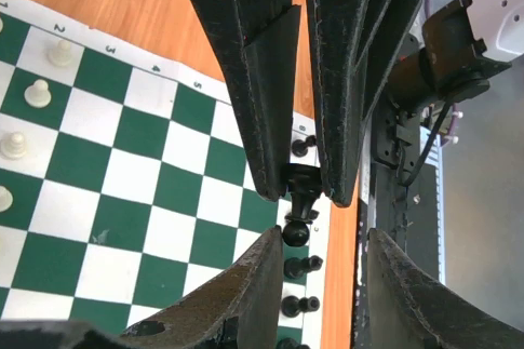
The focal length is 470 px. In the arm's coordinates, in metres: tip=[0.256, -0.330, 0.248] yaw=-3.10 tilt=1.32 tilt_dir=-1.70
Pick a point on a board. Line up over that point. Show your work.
Board: at (137, 213)
Spot straight below the gripper: (138, 306)
Gap right in the image ~ -0.012 m
Gap up in the image ~ 0.068 m
Image right, in the arm's axes = (cos(yaw), sin(yaw)) = (cos(-3.10), sin(-3.10)) = (-0.999, -0.042)
Image up, in the arm's axes = (-sin(yaw), cos(yaw)) = (0.042, -0.999)
Move = gap right * image right + gap up * image up = -0.012 * (-0.999, -0.042) + 0.068 * (0.042, -0.999) = (0.015, -0.067) m
Goal = tip + move = (0.256, -0.330) + (0.015, -0.067) = (0.271, -0.397) m
Length of the move = sqrt(0.015**2 + (-0.067)**2) = 0.069 m
Already lined up (within 0.02 m)? 0.069 >= 0.02, so no
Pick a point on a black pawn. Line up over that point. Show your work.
Black pawn: at (296, 305)
Spot straight below the gripper: (138, 306)
Gap right in the image ~ 0.130 m
Gap up in the image ~ 0.012 m
Image right, in the arm's axes = (cos(yaw), sin(yaw)) = (cos(-3.10), sin(-3.10)) = (-0.999, -0.042)
Image up, in the arm's axes = (-sin(yaw), cos(yaw)) = (0.042, -0.999)
Move = gap right * image right + gap up * image up = 0.130 * (-0.999, -0.042) + 0.012 * (0.042, -0.999) = (-0.129, -0.017) m
Goal = tip + move = (0.256, -0.330) + (-0.129, -0.017) = (0.127, -0.347) m
Length of the move = sqrt((-0.129)**2 + (-0.017)**2) = 0.130 m
Already lined up (within 0.02 m)? 0.130 >= 0.02, so no
